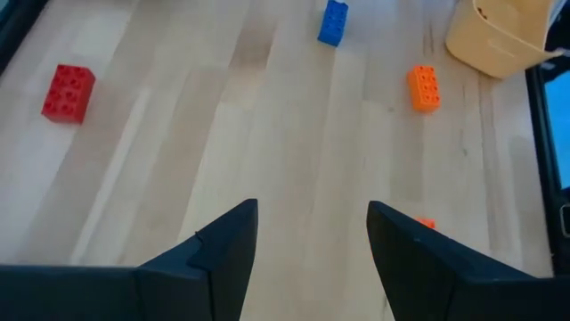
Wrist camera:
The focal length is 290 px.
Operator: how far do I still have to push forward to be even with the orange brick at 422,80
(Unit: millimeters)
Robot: 331 mm
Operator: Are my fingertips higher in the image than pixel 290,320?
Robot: yes
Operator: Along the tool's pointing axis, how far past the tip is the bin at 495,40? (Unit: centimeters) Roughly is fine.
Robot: 33 cm
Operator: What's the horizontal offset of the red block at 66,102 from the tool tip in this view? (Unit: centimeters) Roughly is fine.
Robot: 25 cm to the left
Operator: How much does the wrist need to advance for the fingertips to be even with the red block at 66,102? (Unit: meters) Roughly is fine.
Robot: 0.22 m
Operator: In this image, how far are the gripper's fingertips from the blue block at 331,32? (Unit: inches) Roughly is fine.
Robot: 15 in
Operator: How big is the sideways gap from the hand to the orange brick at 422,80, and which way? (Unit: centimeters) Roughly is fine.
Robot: 18 cm to the right
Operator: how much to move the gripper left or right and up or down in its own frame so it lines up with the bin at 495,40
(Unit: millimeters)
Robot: 277 mm to the right / 81 mm up
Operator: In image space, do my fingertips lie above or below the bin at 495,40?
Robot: below
